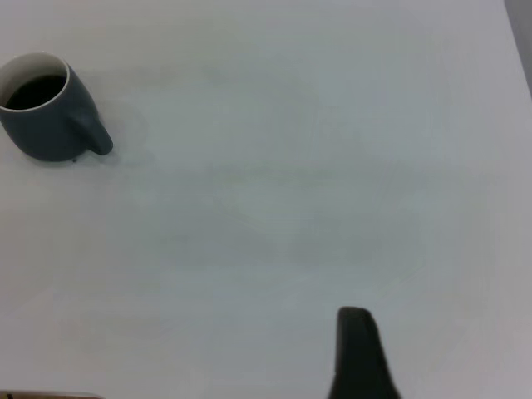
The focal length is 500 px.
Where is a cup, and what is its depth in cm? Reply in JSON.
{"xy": [46, 120], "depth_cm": 49.2}
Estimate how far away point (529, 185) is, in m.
0.53
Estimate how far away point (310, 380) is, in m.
0.44
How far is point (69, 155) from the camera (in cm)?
53.7
